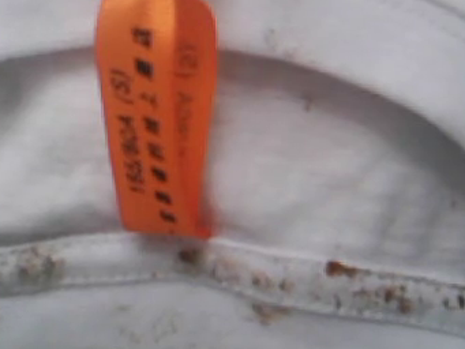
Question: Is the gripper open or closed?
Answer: No gripper is visible

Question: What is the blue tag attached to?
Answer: The tag is orange, on white fabric

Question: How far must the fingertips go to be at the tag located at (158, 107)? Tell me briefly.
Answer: About 0.041 metres straight-line.

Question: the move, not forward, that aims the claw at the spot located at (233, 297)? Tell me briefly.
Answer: Move 0.001 metres to the right and 0.006 metres down.

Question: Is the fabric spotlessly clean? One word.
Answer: No

